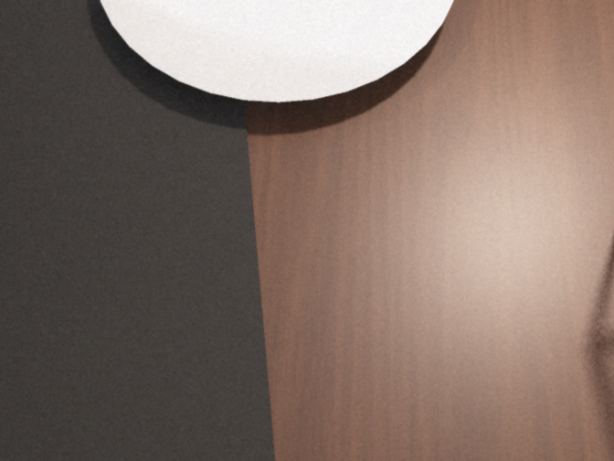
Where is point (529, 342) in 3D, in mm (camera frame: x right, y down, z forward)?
(101, 51, 418)

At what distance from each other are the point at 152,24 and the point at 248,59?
0.054m

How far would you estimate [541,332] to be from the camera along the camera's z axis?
420mm

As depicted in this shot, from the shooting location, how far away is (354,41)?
0.483 metres

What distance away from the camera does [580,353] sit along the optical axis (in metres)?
0.415

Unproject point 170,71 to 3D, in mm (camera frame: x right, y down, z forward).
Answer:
(-68, -79, 467)

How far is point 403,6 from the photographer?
49.2 cm

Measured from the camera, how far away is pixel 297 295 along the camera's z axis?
429 mm

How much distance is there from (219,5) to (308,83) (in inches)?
3.01

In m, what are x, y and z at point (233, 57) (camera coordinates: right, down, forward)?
(-0.038, -0.089, 0.478)

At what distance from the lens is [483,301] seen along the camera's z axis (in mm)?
427

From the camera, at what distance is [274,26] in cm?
49.4

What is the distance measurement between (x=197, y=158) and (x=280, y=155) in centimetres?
4.1

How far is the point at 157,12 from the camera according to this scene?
1.609 feet

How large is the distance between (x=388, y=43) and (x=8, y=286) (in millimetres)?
222

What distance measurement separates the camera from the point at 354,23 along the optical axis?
49.5 centimetres
